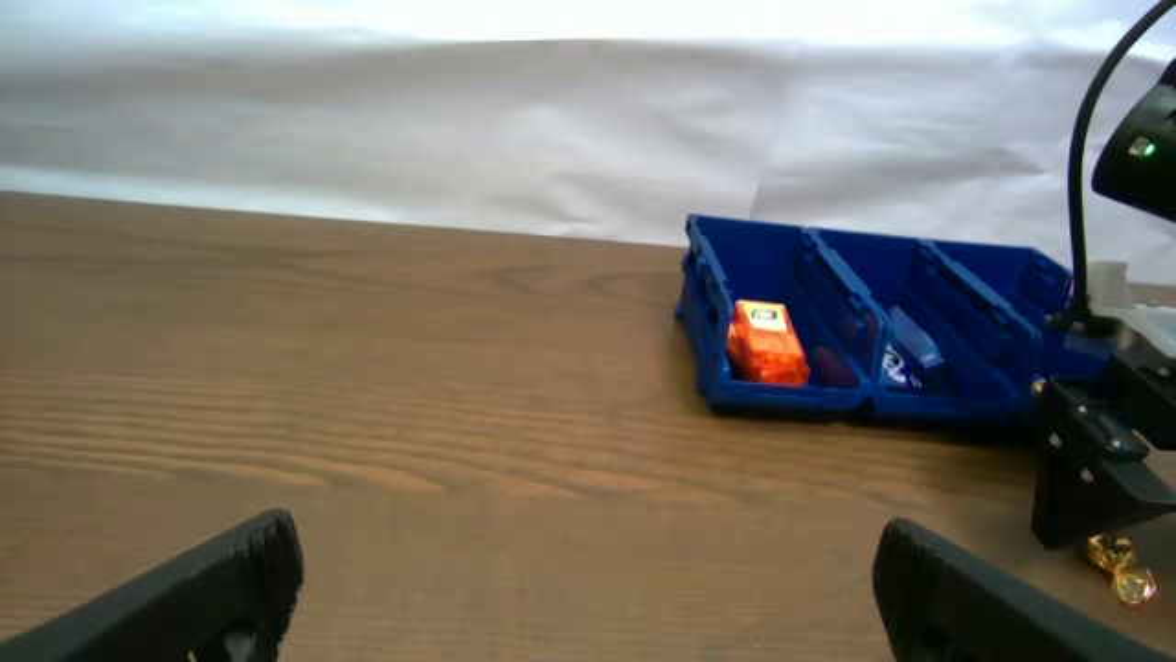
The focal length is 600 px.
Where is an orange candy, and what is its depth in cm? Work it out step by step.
Pixel: (765, 350)
Opposite edges: (728, 338), (801, 346)
Apparent span = √((801 − 728)² + (346 − 338)²) = 73 px
Physical span ≈ 4.7 cm
Distance from the camera = focal length × physical span / apparent span = 600 × 4.7 / 73 = 38.6 cm
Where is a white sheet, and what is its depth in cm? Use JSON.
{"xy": [520, 116], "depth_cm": 55.8}
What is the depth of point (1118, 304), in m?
0.31
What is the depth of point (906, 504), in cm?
34.4
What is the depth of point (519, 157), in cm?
57.8
